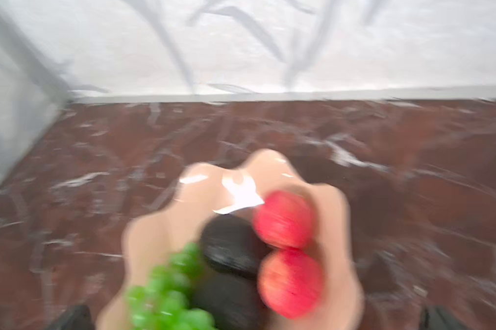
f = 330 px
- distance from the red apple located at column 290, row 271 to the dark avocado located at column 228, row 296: 0.062 metres
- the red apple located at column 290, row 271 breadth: 0.057 metres
